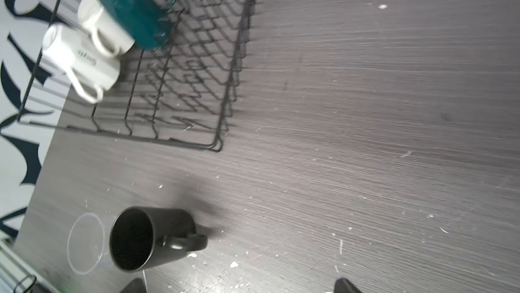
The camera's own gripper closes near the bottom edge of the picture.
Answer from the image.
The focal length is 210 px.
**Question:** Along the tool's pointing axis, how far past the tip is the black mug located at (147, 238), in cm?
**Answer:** 19.9 cm ahead.

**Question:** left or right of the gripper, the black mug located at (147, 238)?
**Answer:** Confirmed: left.

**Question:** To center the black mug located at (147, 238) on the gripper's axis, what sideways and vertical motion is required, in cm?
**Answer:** Shift 16.3 cm to the left and 16.5 cm down.

